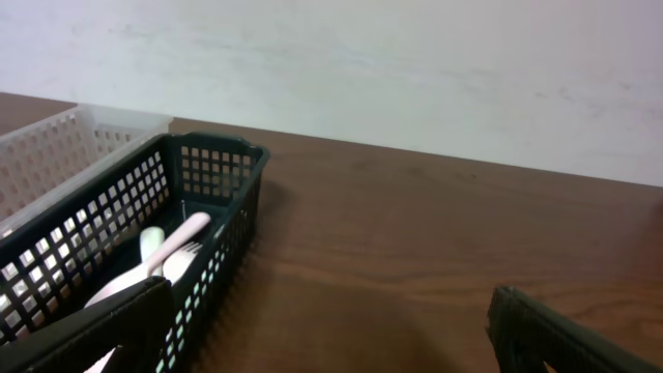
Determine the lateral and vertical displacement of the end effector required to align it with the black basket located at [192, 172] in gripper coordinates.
0.160 m left; 0.077 m down.
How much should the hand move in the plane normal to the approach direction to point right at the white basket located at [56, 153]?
0.302 m left; 0.050 m down.
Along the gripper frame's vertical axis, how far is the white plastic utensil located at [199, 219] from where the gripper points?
0.116 m down.
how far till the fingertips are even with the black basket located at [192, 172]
0.286 m.
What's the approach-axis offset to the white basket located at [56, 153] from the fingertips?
0.274 m.
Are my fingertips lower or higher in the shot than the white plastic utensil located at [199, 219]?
Lower.
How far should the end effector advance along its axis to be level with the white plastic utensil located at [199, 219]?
0.247 m.
